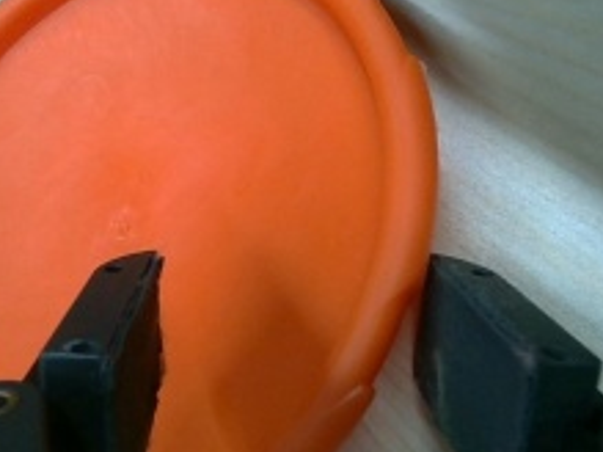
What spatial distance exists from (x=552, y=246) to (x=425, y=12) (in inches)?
2.29

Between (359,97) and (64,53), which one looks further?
(64,53)

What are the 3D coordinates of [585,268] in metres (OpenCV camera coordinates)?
(0.048, 0.007, 0.108)

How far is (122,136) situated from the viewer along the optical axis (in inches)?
5.52

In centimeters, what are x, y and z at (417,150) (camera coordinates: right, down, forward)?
(1.6, -1.1, 8.7)

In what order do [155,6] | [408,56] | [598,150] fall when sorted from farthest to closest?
[155,6]
[598,150]
[408,56]

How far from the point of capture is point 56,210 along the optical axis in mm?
143

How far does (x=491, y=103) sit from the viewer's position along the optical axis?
12.3cm

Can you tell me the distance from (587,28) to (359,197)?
6.0cm

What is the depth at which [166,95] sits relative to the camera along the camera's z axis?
0.135m

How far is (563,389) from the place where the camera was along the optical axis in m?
0.066

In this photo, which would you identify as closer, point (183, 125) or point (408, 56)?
point (408, 56)

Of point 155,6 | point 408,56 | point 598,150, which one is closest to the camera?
point 408,56

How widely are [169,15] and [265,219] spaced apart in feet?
0.198

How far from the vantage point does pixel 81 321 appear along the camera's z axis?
0.073 m

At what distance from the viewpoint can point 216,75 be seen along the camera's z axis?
0.414 ft

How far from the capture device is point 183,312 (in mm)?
113

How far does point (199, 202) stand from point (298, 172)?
1.04 inches

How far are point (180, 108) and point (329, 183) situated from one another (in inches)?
1.87

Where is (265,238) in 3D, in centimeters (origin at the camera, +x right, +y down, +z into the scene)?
(-0.7, 0.2, 10.7)

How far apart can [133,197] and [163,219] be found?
1.2 centimetres

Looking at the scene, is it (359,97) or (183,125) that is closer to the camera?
(359,97)

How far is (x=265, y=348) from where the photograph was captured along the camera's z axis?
98mm
